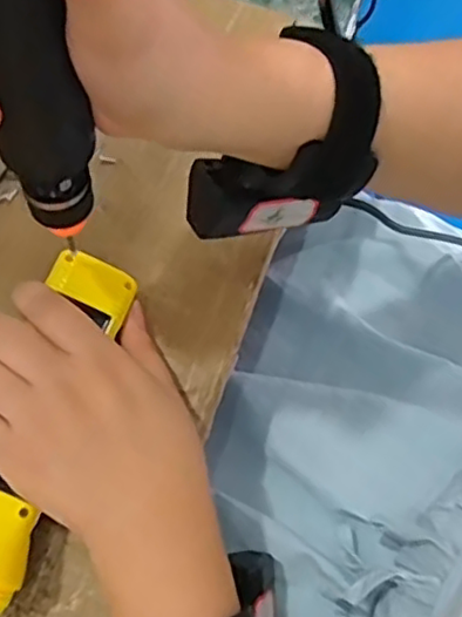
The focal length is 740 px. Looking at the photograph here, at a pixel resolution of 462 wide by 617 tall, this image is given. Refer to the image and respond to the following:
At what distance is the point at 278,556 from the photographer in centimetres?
38.8

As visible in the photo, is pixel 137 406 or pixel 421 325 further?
pixel 421 325

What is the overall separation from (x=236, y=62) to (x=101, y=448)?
0.545 feet

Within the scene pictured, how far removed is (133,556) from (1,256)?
178mm

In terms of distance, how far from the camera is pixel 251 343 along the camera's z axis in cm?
52.6

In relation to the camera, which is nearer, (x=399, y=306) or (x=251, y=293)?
(x=251, y=293)

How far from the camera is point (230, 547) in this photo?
1.298ft

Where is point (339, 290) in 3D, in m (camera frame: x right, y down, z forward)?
(0.077, -0.013, 0.527)

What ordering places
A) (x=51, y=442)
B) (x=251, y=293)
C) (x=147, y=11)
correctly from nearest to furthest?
(x=147, y=11)
(x=51, y=442)
(x=251, y=293)

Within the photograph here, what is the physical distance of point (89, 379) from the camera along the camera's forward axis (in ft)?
1.060

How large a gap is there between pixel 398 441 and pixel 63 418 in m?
0.191

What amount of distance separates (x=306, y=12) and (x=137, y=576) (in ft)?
1.111

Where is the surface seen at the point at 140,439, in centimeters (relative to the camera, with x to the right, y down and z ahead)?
(-3.9, 5.7, 31.8)

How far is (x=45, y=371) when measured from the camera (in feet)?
1.051

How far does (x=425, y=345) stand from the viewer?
1.591 ft

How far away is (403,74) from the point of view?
1.025 feet

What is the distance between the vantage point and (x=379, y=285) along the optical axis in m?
0.519

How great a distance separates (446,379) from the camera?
0.434 m

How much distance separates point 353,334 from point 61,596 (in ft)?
0.791

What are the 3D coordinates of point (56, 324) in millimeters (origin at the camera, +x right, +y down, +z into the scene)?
(-79, 7, 332)

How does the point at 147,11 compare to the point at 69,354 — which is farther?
the point at 69,354

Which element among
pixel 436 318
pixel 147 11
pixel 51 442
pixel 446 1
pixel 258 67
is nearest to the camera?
pixel 147 11

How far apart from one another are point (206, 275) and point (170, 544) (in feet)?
0.483
